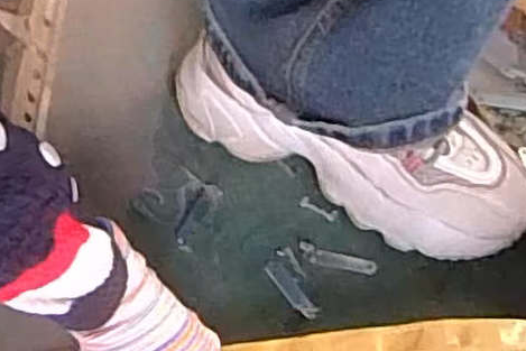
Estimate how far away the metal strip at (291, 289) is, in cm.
51.3
